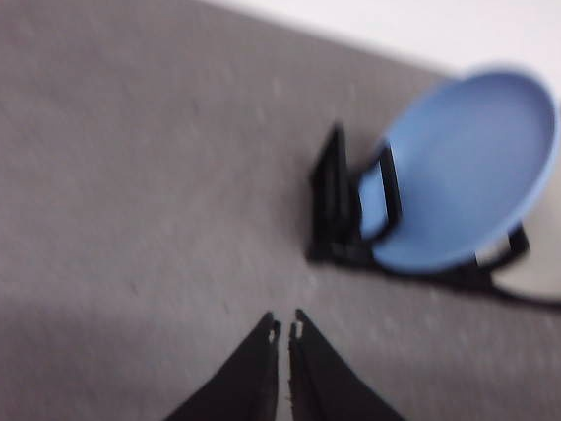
(1) Please report the distance between the lens and point 506,49. Round it.
Solution: The depth is 29 inches.
(2) Camera distance of point 179,274? Round it.
Solution: Point 179,274 sits about 14 inches away.
(3) I wonder if point 0,404 is further away from the camera than point 86,163. Answer yes or no.
Solution: No
(4) the camera and point 547,230 more than 10 inches apart? Answer yes or no.
Solution: Yes
(5) I want to know how far point 519,54 is from the camera. Round it.
Solution: I'd say 29 inches.
(6) From this vantage point, how far off is point 132,56? Round it.
Solution: The camera is 21 inches from point 132,56.
(7) Estimate the distance that separates point 86,163 and point 0,404. Round it.
Solution: The distance is about 8 inches.
